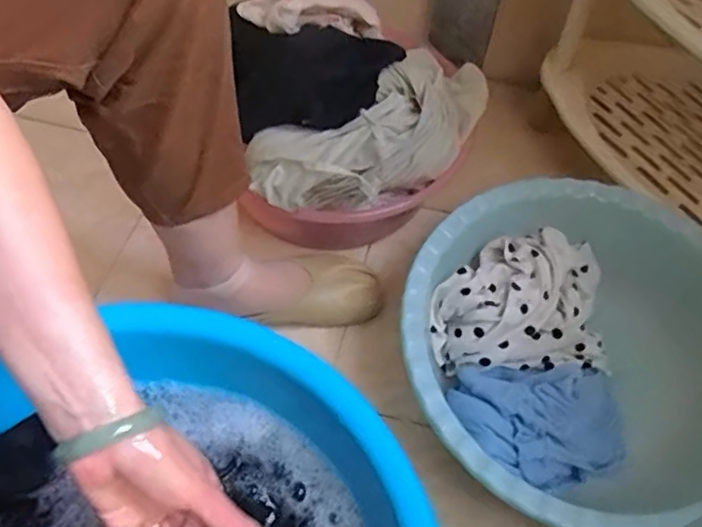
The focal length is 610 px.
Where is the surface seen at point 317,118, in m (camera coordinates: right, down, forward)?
(-0.035, -0.155, 0.652)

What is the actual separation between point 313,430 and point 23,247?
0.299 m

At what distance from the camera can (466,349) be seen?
2.068 ft

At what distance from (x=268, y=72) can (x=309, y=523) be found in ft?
1.545

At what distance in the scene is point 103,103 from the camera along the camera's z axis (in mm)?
412

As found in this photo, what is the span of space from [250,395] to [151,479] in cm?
19.6

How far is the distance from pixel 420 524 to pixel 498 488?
0.095 meters

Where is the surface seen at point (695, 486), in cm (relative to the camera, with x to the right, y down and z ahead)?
(34.0, 22.0, 58.2)

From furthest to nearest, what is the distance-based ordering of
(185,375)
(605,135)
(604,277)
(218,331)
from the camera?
(605,135), (604,277), (185,375), (218,331)

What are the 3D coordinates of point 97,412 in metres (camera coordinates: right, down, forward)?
(-0.150, 0.089, 0.369)

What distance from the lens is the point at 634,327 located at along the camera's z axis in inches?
25.81

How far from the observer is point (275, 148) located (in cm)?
64.3

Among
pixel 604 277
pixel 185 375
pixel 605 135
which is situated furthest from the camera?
pixel 605 135

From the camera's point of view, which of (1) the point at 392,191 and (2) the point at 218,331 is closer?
(2) the point at 218,331

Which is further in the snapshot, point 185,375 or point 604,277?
point 604,277

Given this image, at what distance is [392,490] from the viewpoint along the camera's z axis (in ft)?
1.514

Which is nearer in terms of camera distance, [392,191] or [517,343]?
[517,343]

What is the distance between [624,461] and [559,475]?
0.090 meters

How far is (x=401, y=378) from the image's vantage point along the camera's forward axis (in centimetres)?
68.9

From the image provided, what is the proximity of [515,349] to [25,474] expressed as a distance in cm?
47.5

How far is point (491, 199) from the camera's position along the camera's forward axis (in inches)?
26.42

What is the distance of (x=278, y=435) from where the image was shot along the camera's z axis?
21.94 inches

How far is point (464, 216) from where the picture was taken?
0.659 m
